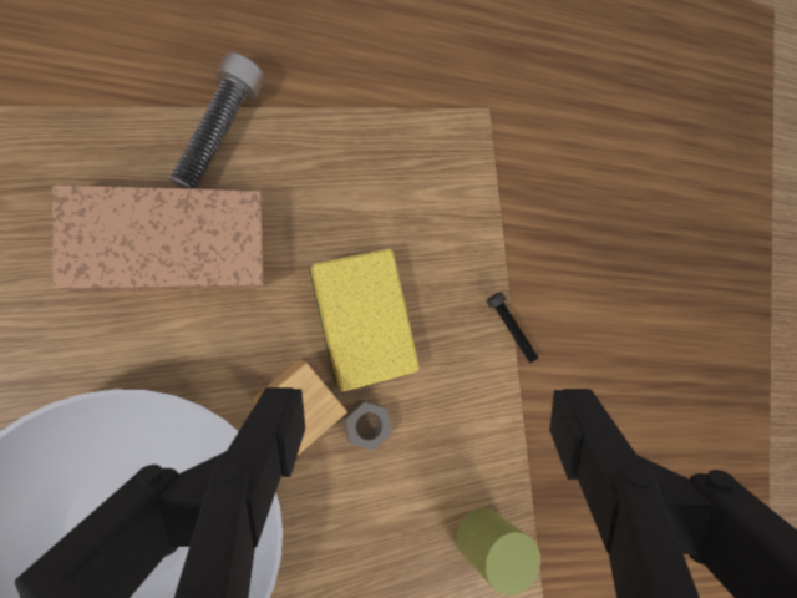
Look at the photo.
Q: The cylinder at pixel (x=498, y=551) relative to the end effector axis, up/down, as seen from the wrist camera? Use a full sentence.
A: In the gripper's frame, the cylinder at pixel (x=498, y=551) sits relative to its pointing line, up or down, at 23.7 centimeters down.
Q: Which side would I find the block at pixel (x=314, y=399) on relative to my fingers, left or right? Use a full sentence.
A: With the gripper as reference, the block at pixel (x=314, y=399) sits to the left.
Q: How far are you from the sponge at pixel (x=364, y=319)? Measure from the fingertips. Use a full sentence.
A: The gap from the gripper tips to the sponge at pixel (x=364, y=319) is around 26.2 centimeters.
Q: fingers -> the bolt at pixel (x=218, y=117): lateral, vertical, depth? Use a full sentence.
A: The displacement from the fingertips to the bolt at pixel (x=218, y=117) in the end-effector frame is 14.1 centimeters left, 5.0 centimeters up and 27.6 centimeters forward.
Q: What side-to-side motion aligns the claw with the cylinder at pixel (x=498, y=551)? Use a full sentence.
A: The sideways correction needed to align the end effector with the cylinder at pixel (x=498, y=551) is 5.9 centimeters right.
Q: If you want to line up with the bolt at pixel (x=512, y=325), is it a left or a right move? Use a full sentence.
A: From the hand's current position, the bolt at pixel (x=512, y=325) is to the right.
